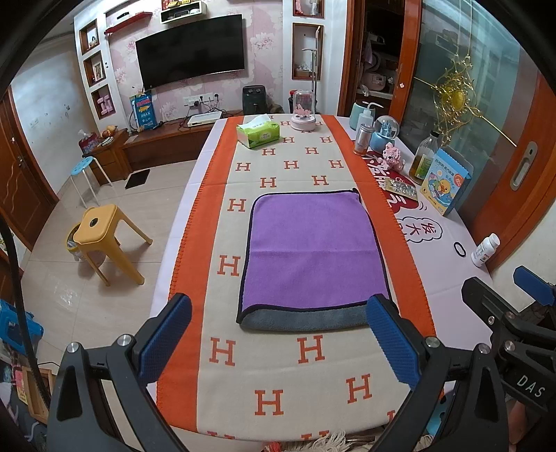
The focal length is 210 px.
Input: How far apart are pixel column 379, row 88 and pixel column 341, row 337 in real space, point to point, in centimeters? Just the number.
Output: 195.4
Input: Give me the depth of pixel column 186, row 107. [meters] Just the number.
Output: 1.870
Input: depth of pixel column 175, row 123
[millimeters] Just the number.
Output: 1870
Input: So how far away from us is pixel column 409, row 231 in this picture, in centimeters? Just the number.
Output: 48.1
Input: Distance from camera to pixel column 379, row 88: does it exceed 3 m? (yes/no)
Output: no
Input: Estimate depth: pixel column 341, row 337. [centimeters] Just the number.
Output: 33.2
